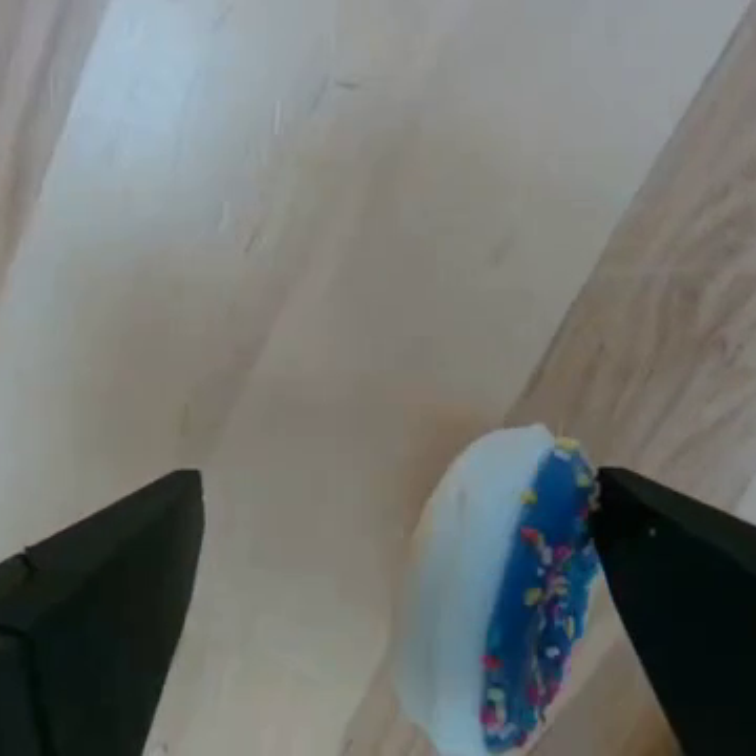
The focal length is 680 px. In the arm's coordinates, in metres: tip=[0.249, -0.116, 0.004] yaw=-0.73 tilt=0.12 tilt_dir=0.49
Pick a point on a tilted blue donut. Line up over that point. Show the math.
Tilted blue donut: at (517, 599)
Spot straight below the gripper: (395, 478)
Error right in the picture ≈ 0.015 m
Error up in the picture ≈ -0.009 m
Picture right, in the arm's axes = (cos(yaw), sin(yaw)) = (cos(-0.73), sin(-0.73)) = (0.745, -0.667)
Picture up, in the arm's axes = (-sin(yaw), cos(yaw)) = (0.667, 0.745)
Move = error right · picture right + error up · picture up = 0.015 · (0.745, -0.667) + (-0.009) · (0.667, 0.745) = (0.005, -0.017) m
New position = tip + move = (0.249, -0.116) + (0.005, -0.017) = (0.254, -0.133) m
Length of the move = √(0.005² + (-0.017)²) = 0.018 m
Lined up before moving (within 0.02 m)? 0.018 < 0.02, so yes
